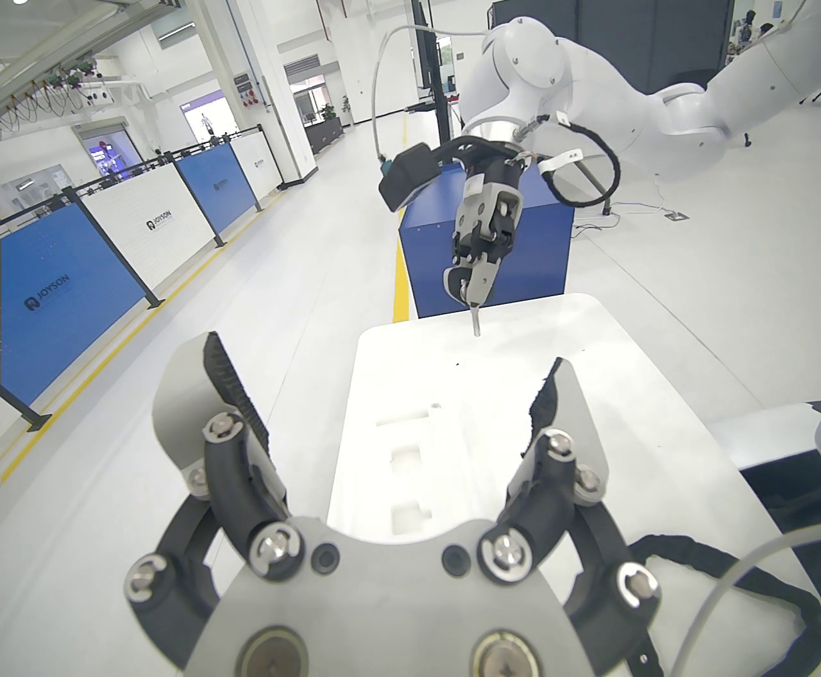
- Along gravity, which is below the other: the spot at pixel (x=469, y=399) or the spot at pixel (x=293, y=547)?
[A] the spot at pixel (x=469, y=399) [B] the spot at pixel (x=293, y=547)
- [A] the spot at pixel (x=469, y=399)
